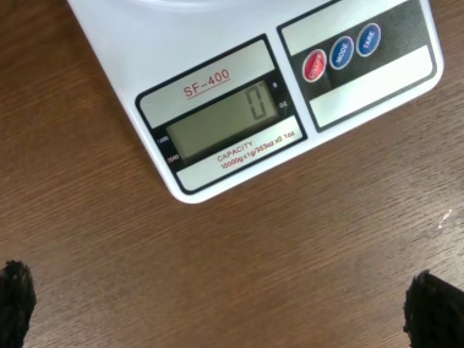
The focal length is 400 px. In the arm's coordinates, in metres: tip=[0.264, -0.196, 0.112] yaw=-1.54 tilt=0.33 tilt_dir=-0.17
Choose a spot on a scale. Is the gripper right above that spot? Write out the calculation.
Scale: pixel (260, 30)
Spot straight below the gripper: (210, 192)
Gap right in the picture ≈ 0.022 m
Gap up in the picture ≈ 0.077 m
Picture right, in the arm's axes = (cos(yaw), sin(yaw)) = (cos(-1.54), sin(-1.54)) = (0.031, -1.000)
Picture up, in the arm's axes = (-sin(yaw), cos(yaw)) = (1.000, 0.031)
Move = gap right · picture right + gap up · picture up = 0.022 · (0.031, -1.000) + 0.077 · (1.000, 0.031) = (0.078, -0.020) m
New position = tip + move = (0.264, -0.196) + (0.078, -0.020) = (0.342, -0.216) m
Distance to move = √(0.078² + (-0.020)²) = 0.081 m
Lined up (within 0.02 m)? 0.081 ≥ 0.02, so no
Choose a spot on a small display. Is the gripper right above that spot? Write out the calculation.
Small display: pixel (244, 112)
Spot straight below the gripper: (210, 192)
Gap right in the picture ≈ 0.015 m
Gap up in the picture ≈ 0.040 m
Picture right, in the arm's axes = (cos(yaw), sin(yaw)) = (cos(-1.54), sin(-1.54)) = (0.031, -1.000)
Picture up, in the arm's axes = (-sin(yaw), cos(yaw)) = (1.000, 0.031)
Move = gap right · picture right + gap up · picture up = 0.015 · (0.031, -1.000) + 0.040 · (1.000, 0.031) = (0.040, -0.014) m
New position = tip + move = (0.264, -0.196) + (0.040, -0.014) = (0.304, -0.210) m
Distance to move = √(0.040² + (-0.014)²) = 0.042 m
Lined up (within 0.02 m)? 0.042 ≥ 0.02, so no
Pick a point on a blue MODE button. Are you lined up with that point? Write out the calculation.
Blue MODE button: pixel (369, 38)
Spot straight below the gripper: (210, 192)
Gap right in the picture ≈ 0.075 m
Gap up in the picture ≈ 0.076 m
Picture right, in the arm's axes = (cos(yaw), sin(yaw)) = (cos(-1.54), sin(-1.54)) = (0.031, -1.000)
Picture up, in the arm's axes = (-sin(yaw), cos(yaw)) = (1.000, 0.031)
Move = gap right · picture right + gap up · picture up = 0.075 · (0.031, -1.000) + 0.076 · (1.000, 0.031) = (0.078, -0.073) m
New position = tip + move = (0.264, -0.196) + (0.078, -0.073) = (0.342, -0.269) m
Distance to move = √(0.078² + (-0.073)²) = 0.107 m
Lined up (within 0.02 m)? 0.107 ≥ 0.02, so no
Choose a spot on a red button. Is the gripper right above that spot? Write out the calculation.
Red button: pixel (315, 64)
Spot straight below the gripper: (210, 192)
Gap right in the picture ≈ 0.049 m
Gap up in the picture ≈ 0.063 m
Picture right, in the arm's axes = (cos(yaw), sin(yaw)) = (cos(-1.54), sin(-1.54)) = (0.031, -1.000)
Picture up, in the arm's axes = (-sin(yaw), cos(yaw)) = (1.000, 0.031)
Move = gap right · picture right + gap up · picture up = 0.049 · (0.031, -1.000) + 0.063 · (1.000, 0.031) = (0.065, -0.047) m
New position = tip + move = (0.264, -0.196) + (0.065, -0.047) = (0.329, -0.243) m
Distance to move = √(0.065² + (-0.047)²) = 0.080 m
Lined up (within 0.02 m)? 0.080 ≥ 0.02, so no
